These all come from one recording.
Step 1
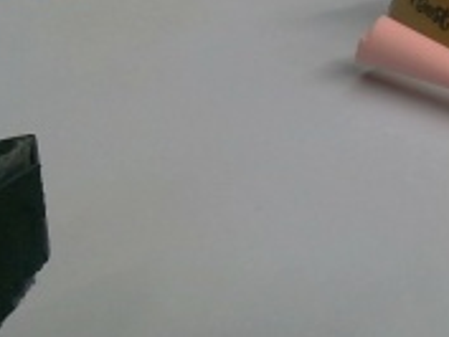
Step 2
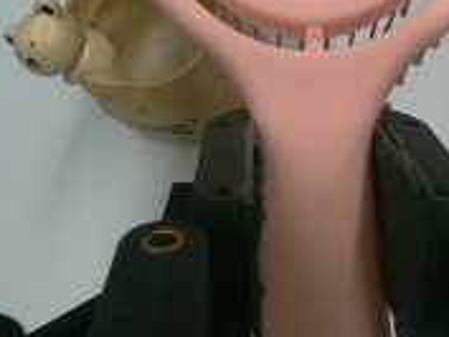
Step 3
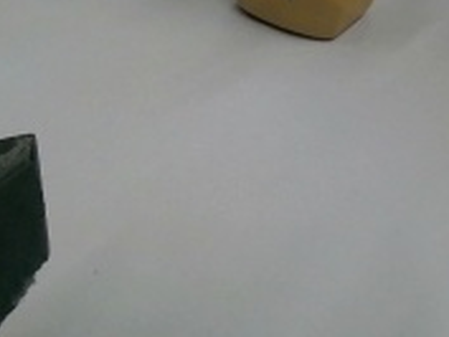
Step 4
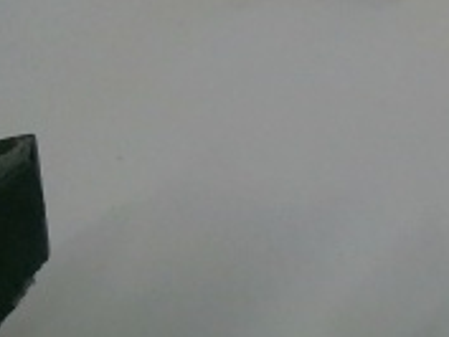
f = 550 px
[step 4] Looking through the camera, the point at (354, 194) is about 0.186 m away.
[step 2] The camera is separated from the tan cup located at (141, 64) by 0.268 m.
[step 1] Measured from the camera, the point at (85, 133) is 0.268 m away.
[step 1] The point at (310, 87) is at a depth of 0.313 m.
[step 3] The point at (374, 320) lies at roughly 0.184 m from the camera.
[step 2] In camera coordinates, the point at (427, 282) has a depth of 0.063 m.
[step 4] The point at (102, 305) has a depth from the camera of 0.157 m.
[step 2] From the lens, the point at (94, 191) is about 0.301 m away.
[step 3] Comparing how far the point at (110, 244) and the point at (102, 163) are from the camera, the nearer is the point at (110, 244).
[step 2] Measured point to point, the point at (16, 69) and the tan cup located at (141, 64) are 0.117 m apart.
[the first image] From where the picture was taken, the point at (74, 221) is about 0.227 m away.
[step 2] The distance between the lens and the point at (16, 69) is 0.345 m.
